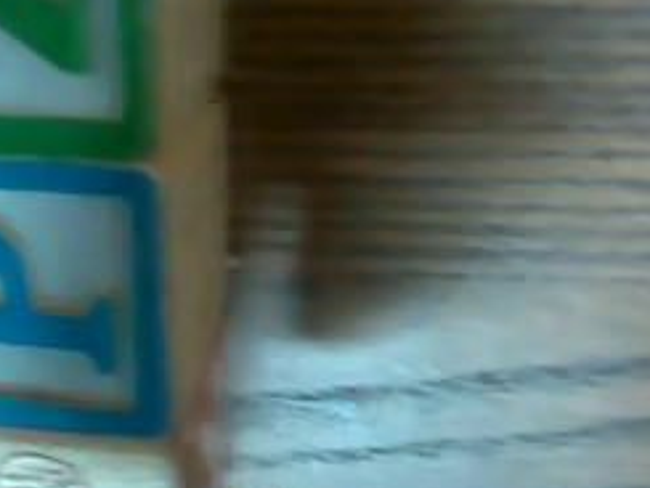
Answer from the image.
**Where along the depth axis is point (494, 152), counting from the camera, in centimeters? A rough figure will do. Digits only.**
10

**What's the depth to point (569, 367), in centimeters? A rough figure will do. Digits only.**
12

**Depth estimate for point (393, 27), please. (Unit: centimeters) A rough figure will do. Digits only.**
10

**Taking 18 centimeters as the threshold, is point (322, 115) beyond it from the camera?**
No.

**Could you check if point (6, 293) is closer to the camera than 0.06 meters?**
No.

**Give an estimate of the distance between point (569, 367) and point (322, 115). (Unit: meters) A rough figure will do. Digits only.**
0.05

